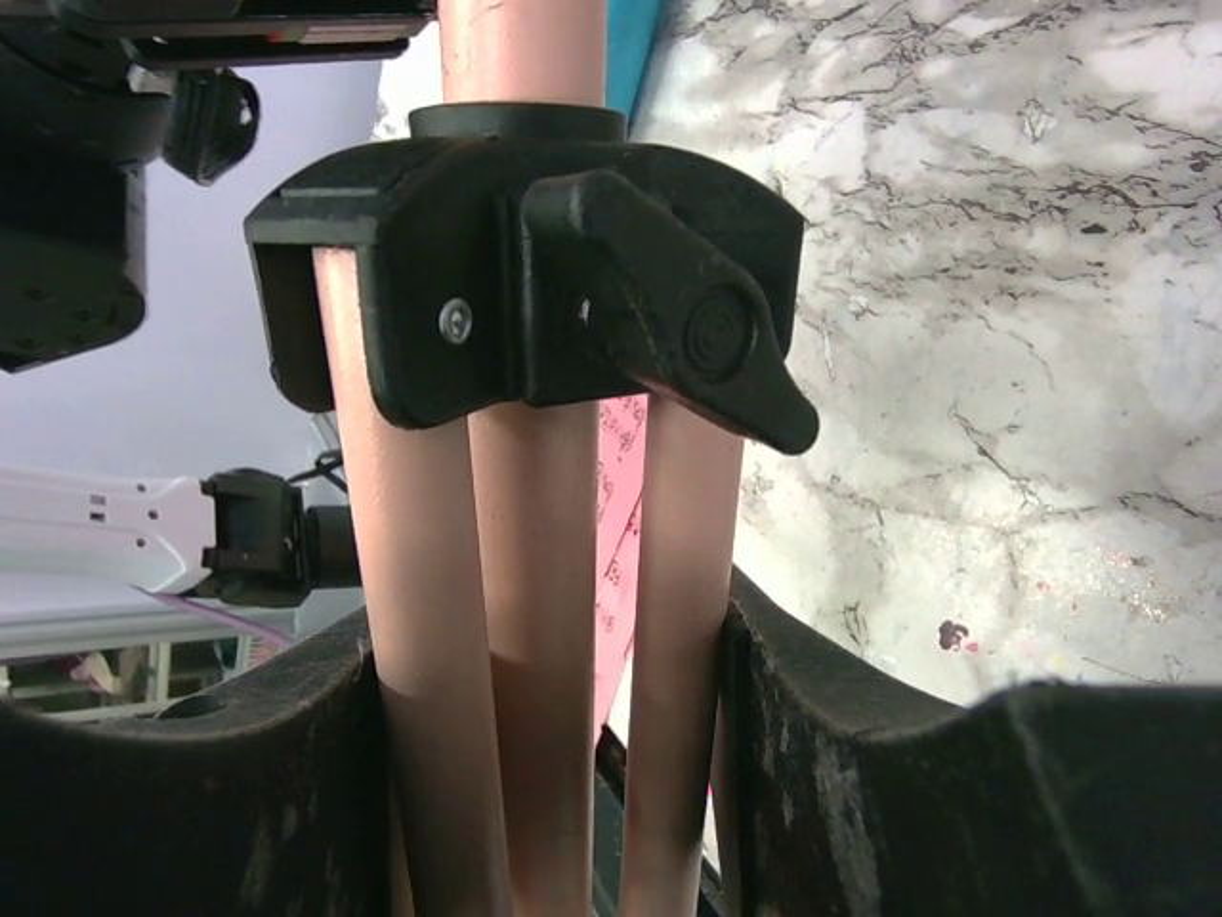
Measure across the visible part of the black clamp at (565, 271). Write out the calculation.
True size ≈ 5.9 cm
Edges: (252, 250), (795, 288)
Size in the image = √((795 - 252)² + (288 - 250)²) = 544 px
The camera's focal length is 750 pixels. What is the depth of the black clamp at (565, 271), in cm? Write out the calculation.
Depth = focal length · true size / size in the image = 750 · 5.9 / 544 = 8.1 cm
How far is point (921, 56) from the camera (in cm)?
22.4
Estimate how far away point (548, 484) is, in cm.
9.3
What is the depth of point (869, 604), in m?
0.235
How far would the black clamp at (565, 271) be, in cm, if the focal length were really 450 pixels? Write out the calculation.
Depth = focal length · true size / size in the image = 450 · 5.9 / 544 = 4.9 cm
